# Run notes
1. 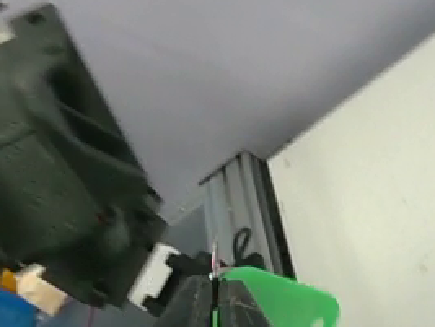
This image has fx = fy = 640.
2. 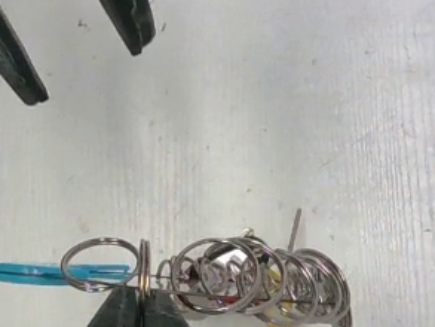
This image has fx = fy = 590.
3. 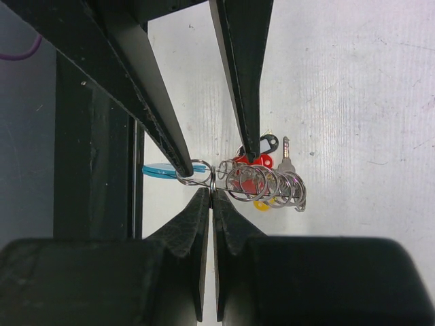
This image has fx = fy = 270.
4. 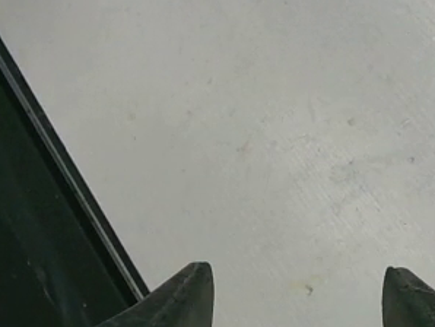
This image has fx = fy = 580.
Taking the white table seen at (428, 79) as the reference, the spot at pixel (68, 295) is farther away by 0.155 meters.
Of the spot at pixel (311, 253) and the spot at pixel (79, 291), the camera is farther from the spot at pixel (79, 291).
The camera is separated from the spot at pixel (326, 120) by 0.350 meters.
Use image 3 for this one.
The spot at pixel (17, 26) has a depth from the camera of 0.441 meters.
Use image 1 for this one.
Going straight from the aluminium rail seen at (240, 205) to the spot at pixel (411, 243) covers 0.280 meters.
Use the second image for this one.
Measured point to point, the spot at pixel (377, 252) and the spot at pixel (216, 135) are 0.115 meters apart.
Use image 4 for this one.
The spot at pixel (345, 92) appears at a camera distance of 0.344 meters.
